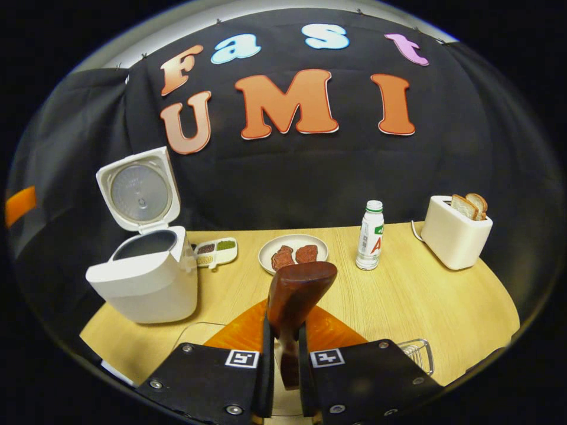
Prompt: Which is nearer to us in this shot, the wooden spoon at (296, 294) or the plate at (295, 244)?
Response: The wooden spoon.

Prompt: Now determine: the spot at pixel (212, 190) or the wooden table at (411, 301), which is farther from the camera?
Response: The spot at pixel (212, 190).

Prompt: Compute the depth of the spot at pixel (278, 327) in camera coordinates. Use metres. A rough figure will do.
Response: 0.09 m.

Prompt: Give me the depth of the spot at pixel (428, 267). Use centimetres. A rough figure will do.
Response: 38 cm.

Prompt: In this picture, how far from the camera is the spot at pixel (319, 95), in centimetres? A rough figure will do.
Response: 55 cm.

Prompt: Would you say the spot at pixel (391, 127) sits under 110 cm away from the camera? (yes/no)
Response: Yes.

